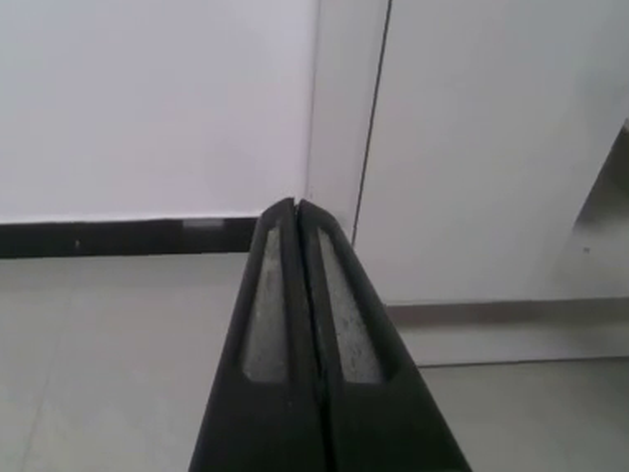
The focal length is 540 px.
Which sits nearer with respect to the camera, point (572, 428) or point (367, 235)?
point (367, 235)

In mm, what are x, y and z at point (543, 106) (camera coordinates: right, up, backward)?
(197, 113, -491)

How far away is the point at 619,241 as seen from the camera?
0.721m

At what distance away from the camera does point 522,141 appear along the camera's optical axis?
509 millimetres

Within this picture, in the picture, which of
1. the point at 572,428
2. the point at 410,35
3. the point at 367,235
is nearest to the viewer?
the point at 410,35

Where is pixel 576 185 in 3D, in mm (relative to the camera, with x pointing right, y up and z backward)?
(251, 49, -548)

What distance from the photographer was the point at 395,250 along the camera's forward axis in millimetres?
567

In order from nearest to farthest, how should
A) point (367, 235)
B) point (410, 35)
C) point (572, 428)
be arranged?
point (410, 35) < point (367, 235) < point (572, 428)

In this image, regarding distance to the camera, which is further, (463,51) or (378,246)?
(378,246)

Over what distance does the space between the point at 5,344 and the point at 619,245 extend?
0.794 meters

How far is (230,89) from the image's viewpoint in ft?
2.211

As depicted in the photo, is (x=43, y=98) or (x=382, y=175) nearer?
(x=382, y=175)

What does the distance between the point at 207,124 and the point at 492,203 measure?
367 mm

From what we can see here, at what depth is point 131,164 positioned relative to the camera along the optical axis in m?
0.709

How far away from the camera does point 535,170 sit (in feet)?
1.744

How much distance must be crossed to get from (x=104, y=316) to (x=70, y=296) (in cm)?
6.5

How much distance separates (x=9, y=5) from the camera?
573 millimetres

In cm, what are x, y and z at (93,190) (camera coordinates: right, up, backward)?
(-31.0, 6.4, -72.0)

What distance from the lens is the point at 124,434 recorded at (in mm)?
585

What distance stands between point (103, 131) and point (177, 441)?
0.399 metres

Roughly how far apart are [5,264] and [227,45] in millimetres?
457

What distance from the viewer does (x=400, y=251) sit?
570 millimetres
